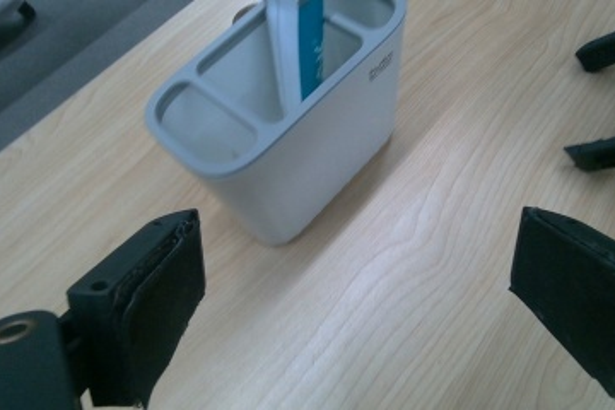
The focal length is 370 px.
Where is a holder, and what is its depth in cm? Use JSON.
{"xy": [299, 144], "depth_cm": 19.1}
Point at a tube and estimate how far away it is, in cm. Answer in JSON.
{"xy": [304, 41], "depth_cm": 20.4}
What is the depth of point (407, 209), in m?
0.271
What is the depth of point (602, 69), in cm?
30.2
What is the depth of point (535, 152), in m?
0.277
